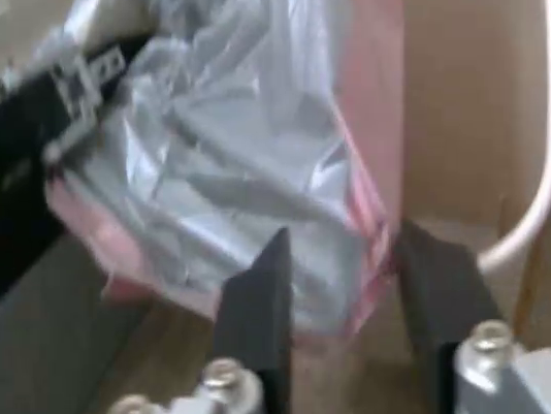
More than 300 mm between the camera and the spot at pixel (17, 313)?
Yes
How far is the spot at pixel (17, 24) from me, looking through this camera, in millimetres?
About 519 mm
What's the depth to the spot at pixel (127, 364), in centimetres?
About 72 cm
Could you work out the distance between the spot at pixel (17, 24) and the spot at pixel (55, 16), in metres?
About 0.05 m
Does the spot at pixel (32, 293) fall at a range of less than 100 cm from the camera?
Yes
